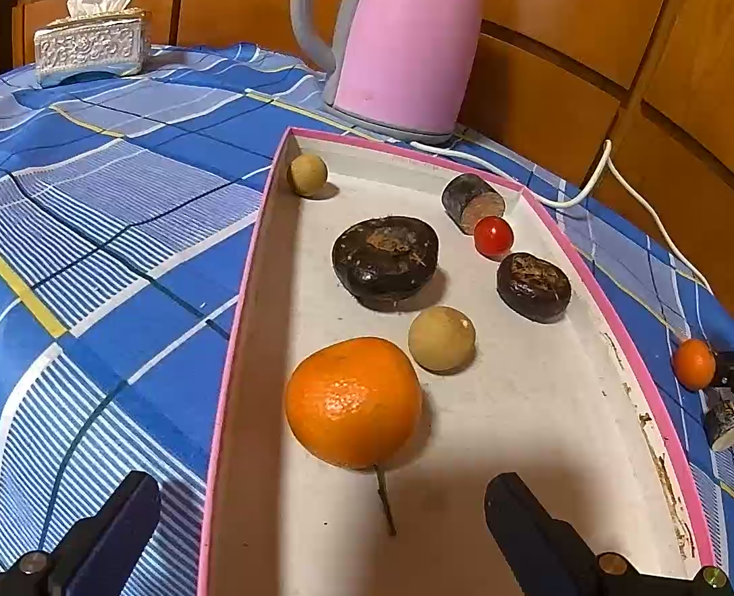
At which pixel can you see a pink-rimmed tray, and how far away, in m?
(244, 317), 0.133 m

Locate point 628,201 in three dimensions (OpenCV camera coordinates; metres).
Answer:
(0.359, -0.143, 0.479)

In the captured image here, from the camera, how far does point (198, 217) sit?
21.6 cm

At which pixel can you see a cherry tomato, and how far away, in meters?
(492, 236), 0.250 meters

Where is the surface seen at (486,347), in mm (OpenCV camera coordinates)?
(58, 23, 193)

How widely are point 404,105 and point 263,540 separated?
1.241 feet

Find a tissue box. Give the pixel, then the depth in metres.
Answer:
(90, 47), 0.411 metres

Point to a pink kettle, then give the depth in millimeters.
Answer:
[393, 20], 322 millimeters

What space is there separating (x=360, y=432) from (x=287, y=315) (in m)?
0.078

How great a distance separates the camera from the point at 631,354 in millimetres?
185

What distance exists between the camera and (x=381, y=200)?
279 millimetres

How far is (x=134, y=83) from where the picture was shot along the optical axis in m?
0.429

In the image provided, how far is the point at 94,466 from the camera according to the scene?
4.22 inches

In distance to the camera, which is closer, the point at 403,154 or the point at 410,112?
the point at 403,154

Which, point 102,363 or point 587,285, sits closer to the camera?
point 102,363

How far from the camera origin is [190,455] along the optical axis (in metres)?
0.117

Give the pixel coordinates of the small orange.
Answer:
(693, 362)

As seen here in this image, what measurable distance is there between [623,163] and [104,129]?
0.602m

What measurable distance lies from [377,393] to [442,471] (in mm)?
49

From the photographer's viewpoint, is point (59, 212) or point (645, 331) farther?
point (645, 331)

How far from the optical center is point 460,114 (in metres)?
0.530

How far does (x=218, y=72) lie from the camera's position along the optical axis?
19.26 inches
